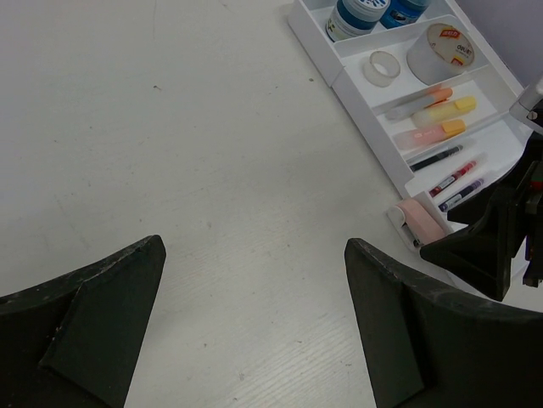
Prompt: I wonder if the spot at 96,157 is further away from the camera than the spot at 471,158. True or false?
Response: false

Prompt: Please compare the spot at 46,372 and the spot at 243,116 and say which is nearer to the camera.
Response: Going with the spot at 46,372.

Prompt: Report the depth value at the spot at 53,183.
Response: I'd say 327 mm.

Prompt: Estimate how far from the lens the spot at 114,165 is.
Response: Estimated at 349 mm.

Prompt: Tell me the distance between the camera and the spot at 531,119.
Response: Somewhere near 216 mm.

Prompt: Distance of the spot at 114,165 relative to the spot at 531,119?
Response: approx 359 mm

